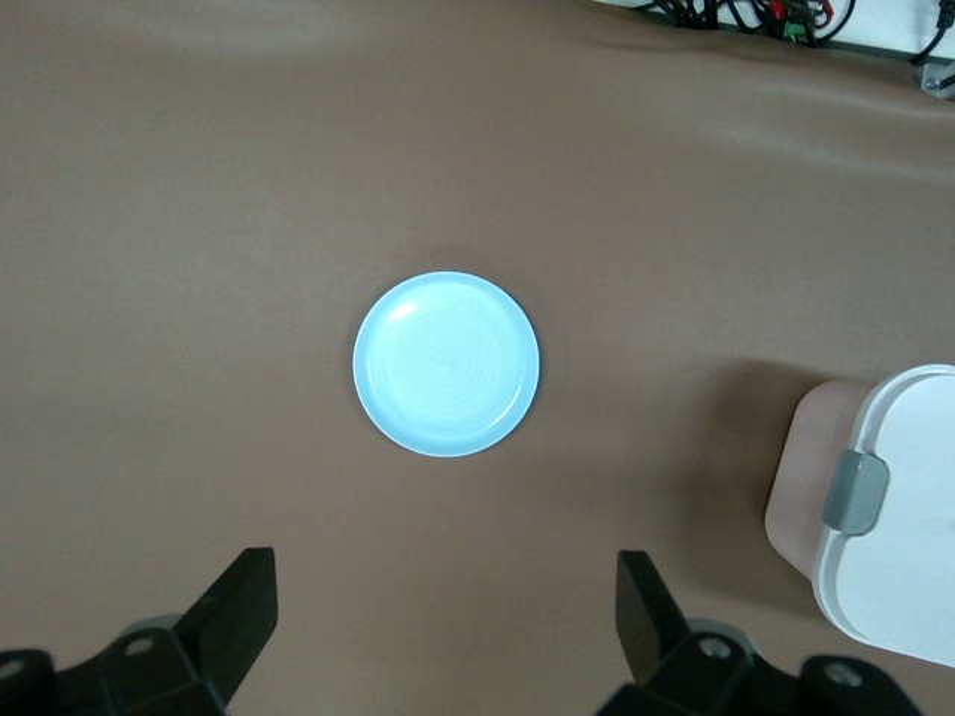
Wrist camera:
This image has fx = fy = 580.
In camera coordinates, the container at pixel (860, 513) has a depth of 456 mm.
From the end effector fingertips to the blue plate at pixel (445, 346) it is 434 mm.
The lateral shift required before the jaws line up with the container is 310 mm right.
